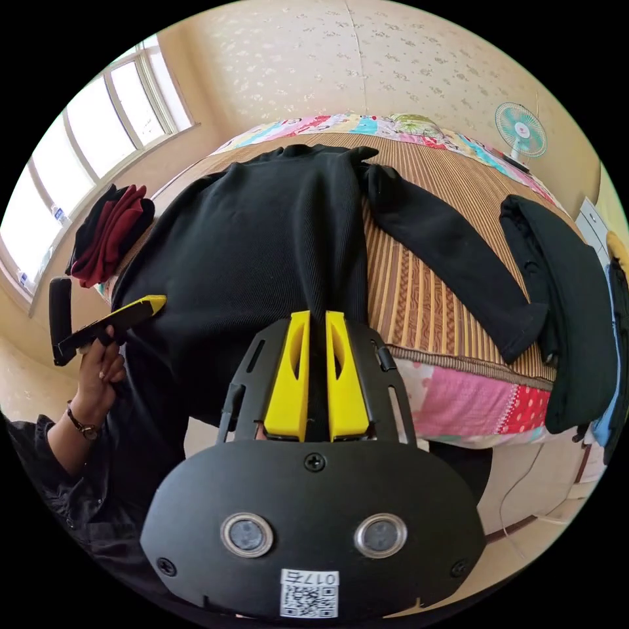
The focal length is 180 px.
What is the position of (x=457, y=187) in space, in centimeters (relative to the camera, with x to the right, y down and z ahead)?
(40.1, -37.9, 34.3)

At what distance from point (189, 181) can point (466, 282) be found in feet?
3.76

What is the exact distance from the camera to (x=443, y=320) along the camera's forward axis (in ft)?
0.64

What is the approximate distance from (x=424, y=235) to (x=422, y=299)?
0.12 m

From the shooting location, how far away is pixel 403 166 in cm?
39.8

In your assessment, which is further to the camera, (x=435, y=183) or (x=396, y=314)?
(x=435, y=183)

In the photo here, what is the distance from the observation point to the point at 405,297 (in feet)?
0.70

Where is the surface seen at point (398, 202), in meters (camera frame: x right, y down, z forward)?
(0.155, -0.224, 0.283)

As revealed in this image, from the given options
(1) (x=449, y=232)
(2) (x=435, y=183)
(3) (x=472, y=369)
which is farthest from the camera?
(2) (x=435, y=183)

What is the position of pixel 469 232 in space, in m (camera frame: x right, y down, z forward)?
(0.277, -0.159, 0.238)

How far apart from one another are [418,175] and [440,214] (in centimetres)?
24.8

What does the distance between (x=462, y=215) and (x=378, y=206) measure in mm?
217

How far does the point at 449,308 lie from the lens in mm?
200

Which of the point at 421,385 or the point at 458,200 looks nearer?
the point at 421,385

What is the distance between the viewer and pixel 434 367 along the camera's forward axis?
176 millimetres

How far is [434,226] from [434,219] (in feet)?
0.07

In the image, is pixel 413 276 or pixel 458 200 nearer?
pixel 413 276

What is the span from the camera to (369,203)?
0.28 meters

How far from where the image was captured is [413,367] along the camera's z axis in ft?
0.59

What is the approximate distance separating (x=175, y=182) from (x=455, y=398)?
4.858ft

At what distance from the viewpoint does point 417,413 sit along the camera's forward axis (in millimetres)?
178

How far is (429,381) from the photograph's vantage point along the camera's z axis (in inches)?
6.91

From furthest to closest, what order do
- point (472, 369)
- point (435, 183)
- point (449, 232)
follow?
1. point (435, 183)
2. point (449, 232)
3. point (472, 369)
